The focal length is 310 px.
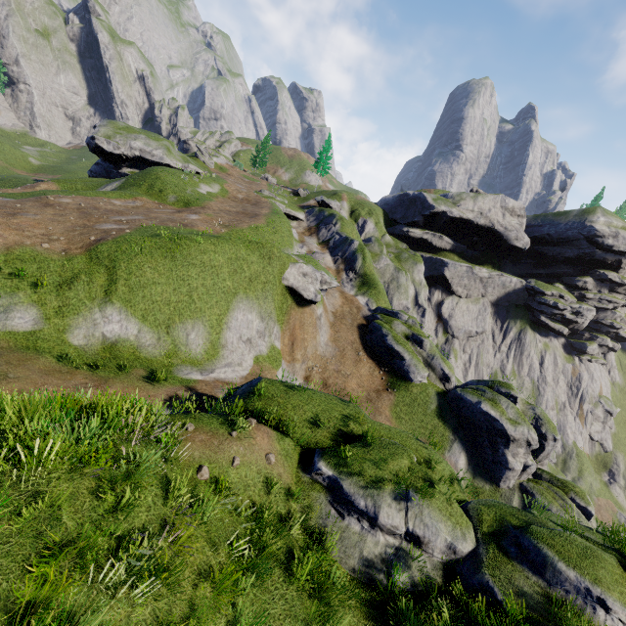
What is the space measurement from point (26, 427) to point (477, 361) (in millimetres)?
59245

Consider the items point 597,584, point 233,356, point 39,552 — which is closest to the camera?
point 39,552

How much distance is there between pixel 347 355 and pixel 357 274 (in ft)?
41.2

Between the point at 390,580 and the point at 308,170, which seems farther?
the point at 308,170

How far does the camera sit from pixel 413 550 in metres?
9.07

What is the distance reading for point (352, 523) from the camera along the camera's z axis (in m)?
9.26

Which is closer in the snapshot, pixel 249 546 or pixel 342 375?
pixel 249 546

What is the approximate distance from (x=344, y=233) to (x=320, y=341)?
2147 centimetres

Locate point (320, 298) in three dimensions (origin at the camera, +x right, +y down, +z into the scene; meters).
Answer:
(0.54, -1.05, 23.16)

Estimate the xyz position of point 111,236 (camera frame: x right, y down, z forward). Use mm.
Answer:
(-11727, -4458, 18172)

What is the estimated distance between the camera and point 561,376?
5612cm

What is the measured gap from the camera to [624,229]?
53.5 metres

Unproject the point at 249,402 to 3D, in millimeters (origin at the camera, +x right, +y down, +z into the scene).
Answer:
(-2305, 3270, 11438)

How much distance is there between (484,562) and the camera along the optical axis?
8.73 metres

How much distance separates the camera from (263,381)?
449 inches

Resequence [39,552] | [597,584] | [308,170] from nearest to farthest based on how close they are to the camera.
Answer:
[39,552] → [597,584] → [308,170]

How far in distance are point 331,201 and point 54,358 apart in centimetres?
4383

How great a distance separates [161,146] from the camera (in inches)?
1581

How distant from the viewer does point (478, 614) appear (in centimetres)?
794

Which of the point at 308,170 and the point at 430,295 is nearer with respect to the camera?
the point at 430,295

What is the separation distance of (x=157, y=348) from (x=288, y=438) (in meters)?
9.78

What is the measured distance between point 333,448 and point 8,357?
12.9 m

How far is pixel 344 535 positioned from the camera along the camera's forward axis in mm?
9133
